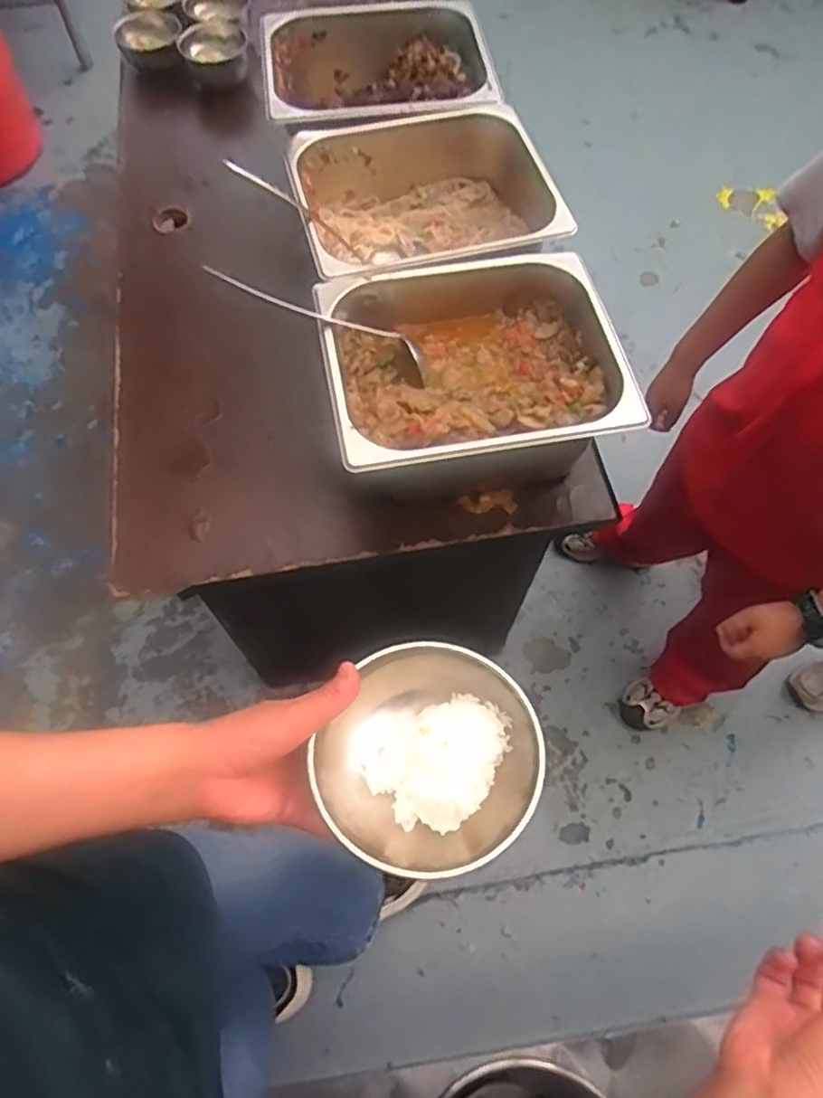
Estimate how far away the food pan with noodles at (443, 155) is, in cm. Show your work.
Opposite edges: (303, 228), (558, 188)
Physical size ≈ 35.2 cm
Size in the image = √((558 - 303)² + (228 - 188)²) = 258 px
Focal length ≈ 670 px
Distance from the camera = focal length · physical size / size in the image = 670 · 35.2 / 258 = 91.4 cm
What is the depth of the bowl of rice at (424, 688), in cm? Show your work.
Opposite edges: (426, 640), (426, 881)
Physical size ≈ 16.4 cm
Size in the image = 881 - 640 = 241 px
Distance from the camera = focal length · physical size / size in the image = 670 · 16.4 / 241 = 45.6 cm
